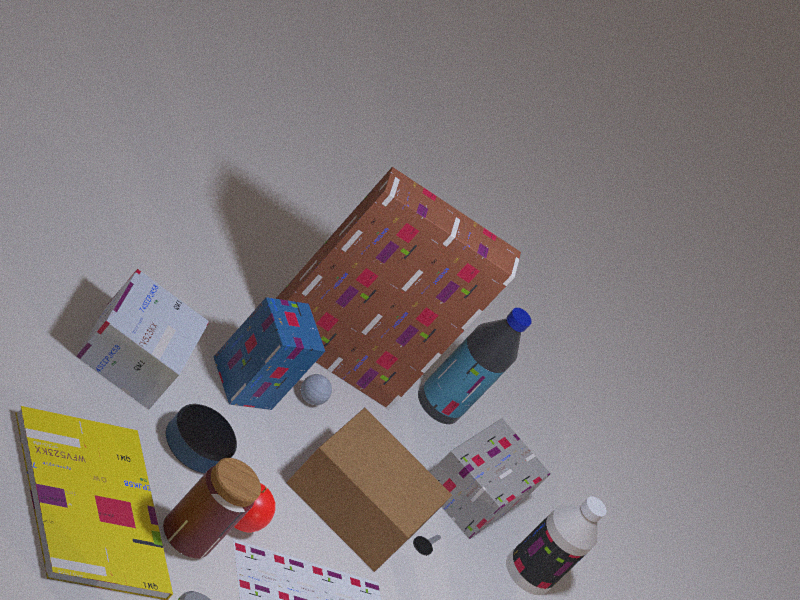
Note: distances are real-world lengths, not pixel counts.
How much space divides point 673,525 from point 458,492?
409mm

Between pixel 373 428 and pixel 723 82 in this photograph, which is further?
pixel 723 82

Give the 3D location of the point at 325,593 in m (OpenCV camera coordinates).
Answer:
(-0.090, 0.354, 4.281)

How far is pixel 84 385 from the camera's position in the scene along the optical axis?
167.95 inches

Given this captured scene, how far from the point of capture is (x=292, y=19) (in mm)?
4992

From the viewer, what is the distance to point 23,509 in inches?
160.41

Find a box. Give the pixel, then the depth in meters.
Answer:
(488, 477), 4.482 meters

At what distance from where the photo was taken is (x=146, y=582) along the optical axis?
4094 mm

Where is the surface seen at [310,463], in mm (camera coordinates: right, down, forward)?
(-109, 200, 4336)

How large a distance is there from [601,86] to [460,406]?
0.909 meters

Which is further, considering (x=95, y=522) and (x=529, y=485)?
(x=529, y=485)

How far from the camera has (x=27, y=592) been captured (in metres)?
3.995

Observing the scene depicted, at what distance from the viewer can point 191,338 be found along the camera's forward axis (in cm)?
431.6

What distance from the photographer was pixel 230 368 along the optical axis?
4402 mm

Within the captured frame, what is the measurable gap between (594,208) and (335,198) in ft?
1.651

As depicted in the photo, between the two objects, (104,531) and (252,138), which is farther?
(252,138)

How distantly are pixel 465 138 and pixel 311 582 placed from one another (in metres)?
0.983

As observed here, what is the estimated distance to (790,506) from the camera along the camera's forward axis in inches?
194.78
